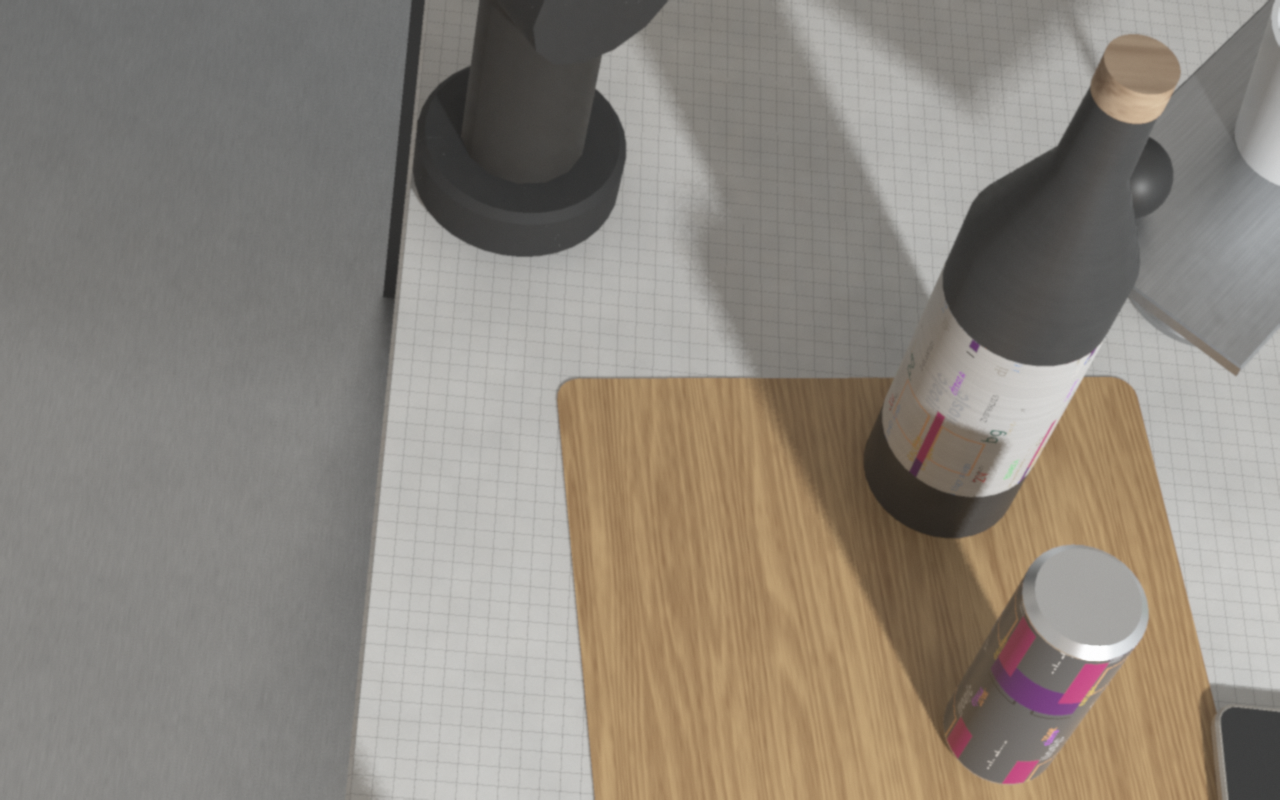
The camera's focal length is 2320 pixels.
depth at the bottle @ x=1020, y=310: 95.5 cm.
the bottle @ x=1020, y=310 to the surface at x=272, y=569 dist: 124.5 cm.
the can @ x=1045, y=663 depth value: 94.6 cm.
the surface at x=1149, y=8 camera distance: 132.0 cm.
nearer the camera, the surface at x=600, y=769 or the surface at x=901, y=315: The surface at x=600, y=769.
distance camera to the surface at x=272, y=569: 208.6 cm.
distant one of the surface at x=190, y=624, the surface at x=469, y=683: The surface at x=190, y=624.
